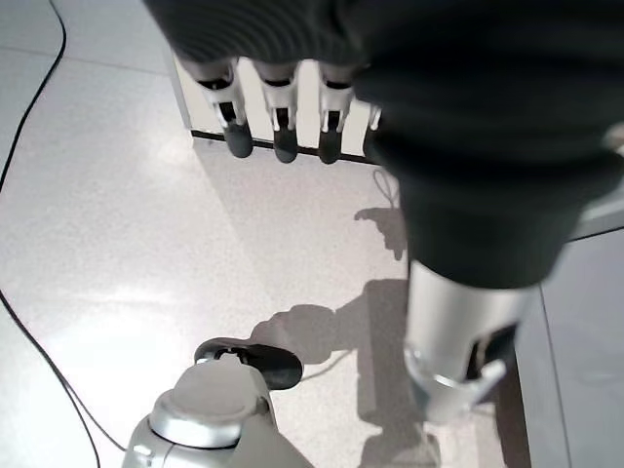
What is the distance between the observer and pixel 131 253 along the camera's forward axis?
1.873ft

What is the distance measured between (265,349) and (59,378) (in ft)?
1.106

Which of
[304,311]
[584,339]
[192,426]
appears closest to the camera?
[192,426]

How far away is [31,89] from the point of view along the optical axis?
633mm

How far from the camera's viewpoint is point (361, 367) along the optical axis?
561 millimetres

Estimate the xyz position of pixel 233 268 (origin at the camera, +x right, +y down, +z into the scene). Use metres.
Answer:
(-0.148, 0.020, 0.590)

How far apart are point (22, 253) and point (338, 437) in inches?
25.52

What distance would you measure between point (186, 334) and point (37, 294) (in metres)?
0.264

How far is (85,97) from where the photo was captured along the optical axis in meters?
0.645

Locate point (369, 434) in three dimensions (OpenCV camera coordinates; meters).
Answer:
(0.106, 0.307, 0.527)

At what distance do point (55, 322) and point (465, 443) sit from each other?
755 millimetres

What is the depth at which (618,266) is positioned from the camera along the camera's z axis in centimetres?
38.5

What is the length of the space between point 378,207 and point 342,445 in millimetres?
477

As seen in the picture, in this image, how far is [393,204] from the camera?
688 mm

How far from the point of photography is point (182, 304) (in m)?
0.558

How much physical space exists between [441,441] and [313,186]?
0.554 m

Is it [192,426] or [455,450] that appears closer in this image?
[192,426]

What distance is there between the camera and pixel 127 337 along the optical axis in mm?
530

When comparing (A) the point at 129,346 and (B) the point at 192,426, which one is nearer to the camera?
(B) the point at 192,426

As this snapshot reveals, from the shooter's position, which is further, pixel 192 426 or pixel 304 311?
pixel 304 311

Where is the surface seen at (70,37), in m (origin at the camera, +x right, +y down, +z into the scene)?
(-0.537, -0.501, 0.680)

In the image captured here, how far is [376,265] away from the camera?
0.635m

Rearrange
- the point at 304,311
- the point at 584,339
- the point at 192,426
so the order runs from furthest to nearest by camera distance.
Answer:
the point at 304,311 → the point at 584,339 → the point at 192,426
